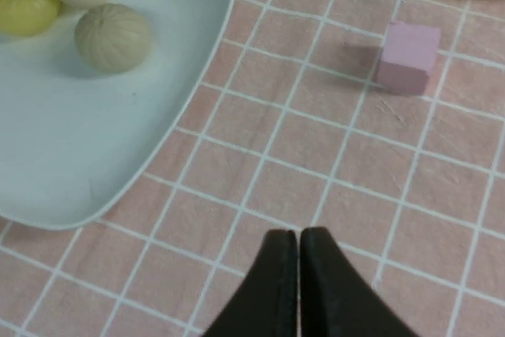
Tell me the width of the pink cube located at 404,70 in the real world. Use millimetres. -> 34 millimetres
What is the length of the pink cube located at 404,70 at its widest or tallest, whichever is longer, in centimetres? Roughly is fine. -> 5 centimetres
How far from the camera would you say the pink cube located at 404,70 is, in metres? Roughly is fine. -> 0.36 metres
